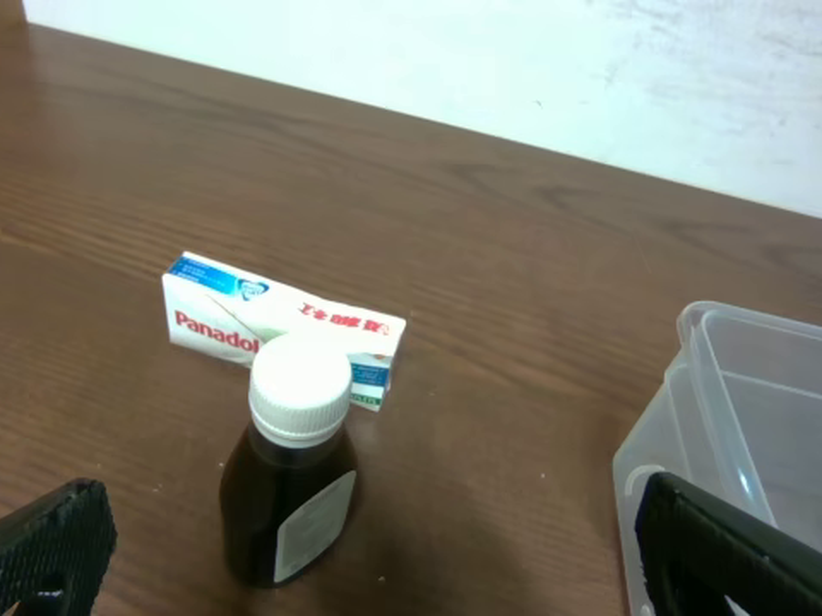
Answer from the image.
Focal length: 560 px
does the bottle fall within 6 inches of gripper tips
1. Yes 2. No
1. Yes
